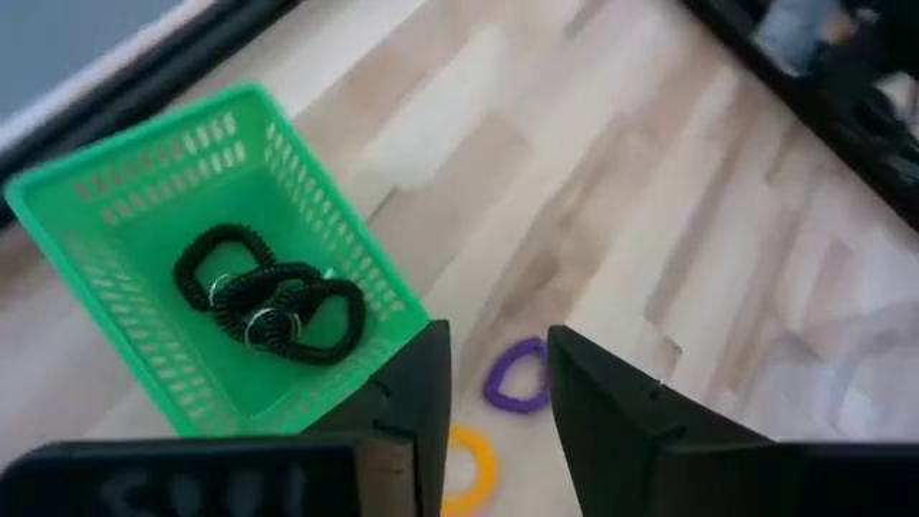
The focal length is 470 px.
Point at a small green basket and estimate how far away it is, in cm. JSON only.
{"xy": [216, 187], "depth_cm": 26.2}
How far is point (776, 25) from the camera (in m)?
0.43
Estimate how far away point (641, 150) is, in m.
0.37
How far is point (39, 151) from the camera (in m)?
0.23
